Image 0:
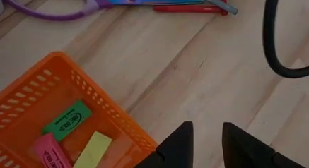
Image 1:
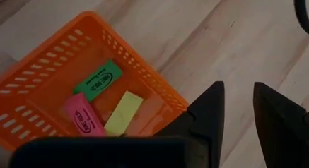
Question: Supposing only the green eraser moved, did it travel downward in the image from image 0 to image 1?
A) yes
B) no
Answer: B)

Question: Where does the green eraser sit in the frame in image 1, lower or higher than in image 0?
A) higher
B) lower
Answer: A)

